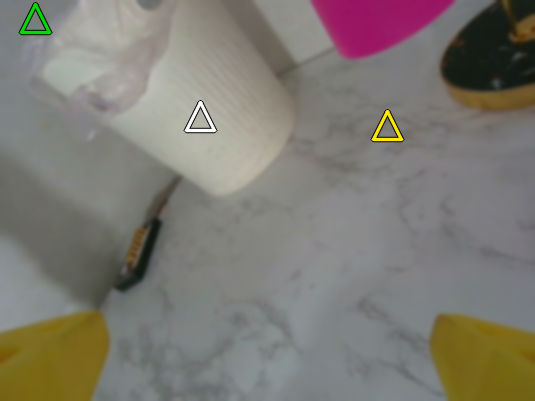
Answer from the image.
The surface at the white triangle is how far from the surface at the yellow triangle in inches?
9.2 inches.

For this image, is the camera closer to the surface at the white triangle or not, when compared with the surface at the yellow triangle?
No.

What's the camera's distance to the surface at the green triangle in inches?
25.1 inches.

